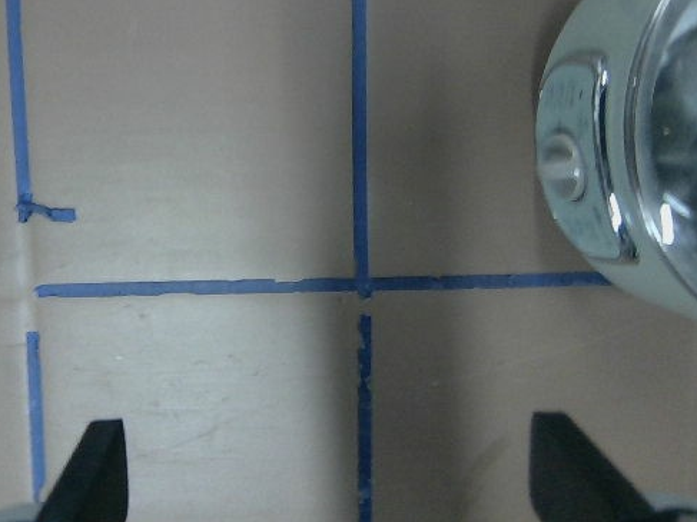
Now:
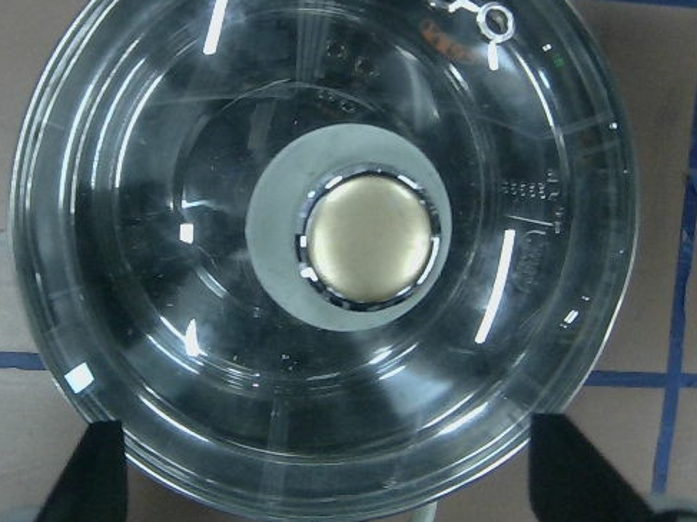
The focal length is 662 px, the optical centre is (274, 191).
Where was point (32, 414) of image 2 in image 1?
[493, 323]
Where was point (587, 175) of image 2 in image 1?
out of view
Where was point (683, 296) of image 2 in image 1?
out of view
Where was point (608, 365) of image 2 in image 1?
out of view
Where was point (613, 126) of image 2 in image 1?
out of view
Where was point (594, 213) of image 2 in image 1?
out of view
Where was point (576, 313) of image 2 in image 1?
out of view
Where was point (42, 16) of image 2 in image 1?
out of view
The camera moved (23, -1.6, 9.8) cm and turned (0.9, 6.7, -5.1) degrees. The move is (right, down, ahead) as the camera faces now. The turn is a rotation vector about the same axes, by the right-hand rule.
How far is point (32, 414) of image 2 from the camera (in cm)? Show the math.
Match in image 1: (493, 323)
Lens distortion: small
Corrected for the turn = (493, 323) rotated by (-0.9, -6.7, 5.1) degrees = (398, 345)
Disparity in x = 398 − 32 = 366 px
Pixels from centre = 398 − 274 = 124 px
Depth = (focal length × move right − pixels from centre × move ahead) / disparity = (662 × 23 − 124 × 9.8) / 366 = (15226 − 1215.2) / 366 = 14010.8 / 366 = 38.3 cm
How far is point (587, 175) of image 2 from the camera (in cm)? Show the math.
Match in image 1: out of view, so can't triangulate
Depth ≈ 26.9 cm
